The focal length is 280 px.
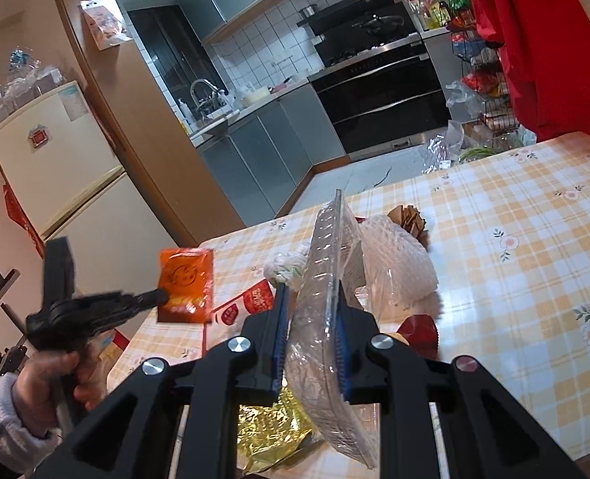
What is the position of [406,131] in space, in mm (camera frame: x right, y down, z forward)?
(831, -806, 1856)

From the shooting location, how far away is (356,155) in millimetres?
2140

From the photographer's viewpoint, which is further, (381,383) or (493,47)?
(493,47)

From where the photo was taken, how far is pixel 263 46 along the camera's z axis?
2.266 m

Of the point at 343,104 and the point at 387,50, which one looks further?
the point at 343,104

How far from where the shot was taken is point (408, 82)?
5.220ft

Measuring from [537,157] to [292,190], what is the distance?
5.749 ft

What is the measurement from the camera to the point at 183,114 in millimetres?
2022

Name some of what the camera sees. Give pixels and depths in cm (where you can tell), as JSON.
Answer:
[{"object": "fridge", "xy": [63, 168]}, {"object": "small white bag", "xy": [285, 265]}, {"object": "clear plastic container", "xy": [330, 295]}, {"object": "red cup liner", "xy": [418, 329], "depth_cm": 25.9}, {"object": "red garment", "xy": [534, 33]}, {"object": "kitchen oven", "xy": [380, 91], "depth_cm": 172.2}]

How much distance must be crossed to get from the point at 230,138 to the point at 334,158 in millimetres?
982

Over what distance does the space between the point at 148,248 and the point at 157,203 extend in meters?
0.202

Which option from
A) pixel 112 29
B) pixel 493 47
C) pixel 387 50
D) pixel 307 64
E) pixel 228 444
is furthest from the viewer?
pixel 307 64

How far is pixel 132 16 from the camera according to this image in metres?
1.577

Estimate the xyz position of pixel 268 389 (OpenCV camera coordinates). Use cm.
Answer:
(-0.8, 4.3, 7.2)

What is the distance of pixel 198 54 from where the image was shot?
227.9cm

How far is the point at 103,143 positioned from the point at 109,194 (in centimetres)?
22.3

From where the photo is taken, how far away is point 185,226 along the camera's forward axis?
1.169m

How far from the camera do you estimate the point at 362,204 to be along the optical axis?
1.975ft
